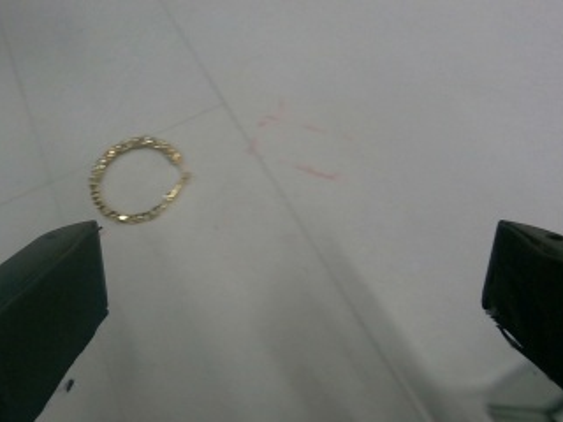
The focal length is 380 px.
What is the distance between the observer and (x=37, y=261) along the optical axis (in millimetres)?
66

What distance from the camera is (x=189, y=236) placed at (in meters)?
0.162

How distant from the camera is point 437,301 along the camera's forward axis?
14.9 cm

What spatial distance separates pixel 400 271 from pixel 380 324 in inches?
0.89

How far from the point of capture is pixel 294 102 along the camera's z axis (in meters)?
0.192

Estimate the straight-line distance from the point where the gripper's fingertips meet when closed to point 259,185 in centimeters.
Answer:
6.3

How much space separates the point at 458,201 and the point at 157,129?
5.62 inches

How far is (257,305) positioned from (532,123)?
0.498 feet

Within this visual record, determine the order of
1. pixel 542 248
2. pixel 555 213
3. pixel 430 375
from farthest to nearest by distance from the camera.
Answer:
pixel 555 213 → pixel 430 375 → pixel 542 248

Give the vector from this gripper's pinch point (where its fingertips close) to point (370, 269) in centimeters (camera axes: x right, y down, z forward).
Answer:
(3.3, 1.7, 4.2)

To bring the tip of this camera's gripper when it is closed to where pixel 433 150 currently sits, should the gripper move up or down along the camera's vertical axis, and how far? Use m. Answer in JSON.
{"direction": "up", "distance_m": 0.034}

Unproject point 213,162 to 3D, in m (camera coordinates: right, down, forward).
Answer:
(-0.032, -0.023, 0.177)

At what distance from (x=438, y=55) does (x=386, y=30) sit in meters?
0.031

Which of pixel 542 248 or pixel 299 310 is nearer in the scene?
pixel 542 248

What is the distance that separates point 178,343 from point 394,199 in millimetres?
107

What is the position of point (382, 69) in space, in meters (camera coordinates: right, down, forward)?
(0.052, -0.073, 0.200)

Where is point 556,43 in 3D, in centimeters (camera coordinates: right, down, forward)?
(14.2, -8.7, 20.6)

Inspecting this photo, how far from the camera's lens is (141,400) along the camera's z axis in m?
0.136

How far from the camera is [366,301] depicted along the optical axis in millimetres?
149

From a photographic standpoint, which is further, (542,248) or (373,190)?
(373,190)

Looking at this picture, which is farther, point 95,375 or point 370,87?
point 370,87

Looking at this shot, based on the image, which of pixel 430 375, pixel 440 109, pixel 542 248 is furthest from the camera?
pixel 440 109

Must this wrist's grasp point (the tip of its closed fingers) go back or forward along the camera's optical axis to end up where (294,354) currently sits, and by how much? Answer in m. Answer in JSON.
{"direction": "forward", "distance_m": 0.029}

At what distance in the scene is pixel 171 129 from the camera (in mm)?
186

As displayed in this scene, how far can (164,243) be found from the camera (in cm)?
16.1

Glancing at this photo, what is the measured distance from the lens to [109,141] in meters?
0.183

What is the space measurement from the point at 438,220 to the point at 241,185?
0.280 ft
